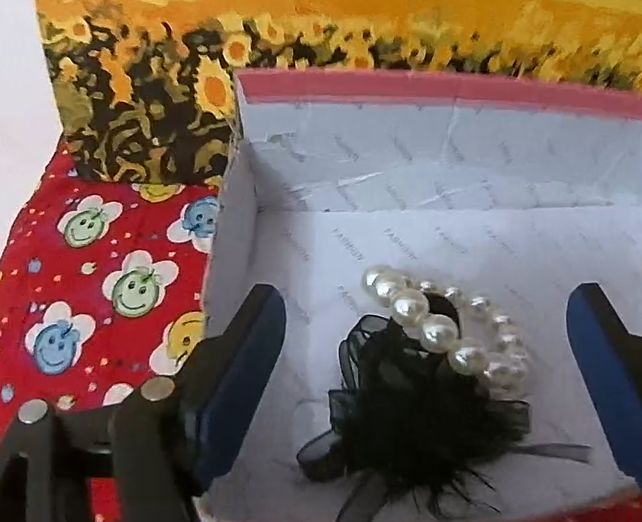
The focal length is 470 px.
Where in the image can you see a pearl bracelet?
(452,327)

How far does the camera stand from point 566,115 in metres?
0.189

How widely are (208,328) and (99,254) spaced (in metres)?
0.115

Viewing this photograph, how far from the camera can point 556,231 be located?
23.7cm

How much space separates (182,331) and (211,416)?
5.50 inches

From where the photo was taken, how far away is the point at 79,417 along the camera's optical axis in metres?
0.080

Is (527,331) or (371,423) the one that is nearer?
(371,423)

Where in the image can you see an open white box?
[290,178]

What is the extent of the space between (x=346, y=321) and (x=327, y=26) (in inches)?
5.26

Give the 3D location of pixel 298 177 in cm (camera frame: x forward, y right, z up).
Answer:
(23.2, -1.1, 4.1)

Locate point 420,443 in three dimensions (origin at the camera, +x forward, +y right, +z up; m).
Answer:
(0.144, 0.029, -0.061)

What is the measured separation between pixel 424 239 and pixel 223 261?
0.107 metres

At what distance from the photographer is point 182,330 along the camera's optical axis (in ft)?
0.694

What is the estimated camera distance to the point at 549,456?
16.9cm

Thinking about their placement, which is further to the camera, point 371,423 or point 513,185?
point 513,185

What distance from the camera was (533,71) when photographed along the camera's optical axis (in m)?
0.200

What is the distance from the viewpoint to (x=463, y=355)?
0.151 meters

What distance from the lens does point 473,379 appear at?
0.153m

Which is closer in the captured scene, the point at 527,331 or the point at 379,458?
the point at 379,458
